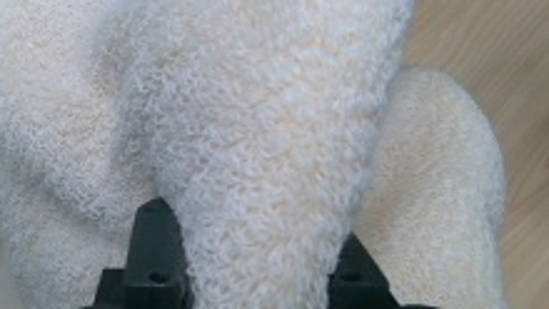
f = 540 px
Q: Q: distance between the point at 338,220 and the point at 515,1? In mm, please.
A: 501
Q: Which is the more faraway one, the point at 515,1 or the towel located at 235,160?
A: point at 515,1
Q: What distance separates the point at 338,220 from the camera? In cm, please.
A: 8.5
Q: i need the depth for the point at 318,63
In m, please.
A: 0.088
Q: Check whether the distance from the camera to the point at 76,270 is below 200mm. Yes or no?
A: yes
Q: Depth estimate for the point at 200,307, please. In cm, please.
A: 7.9
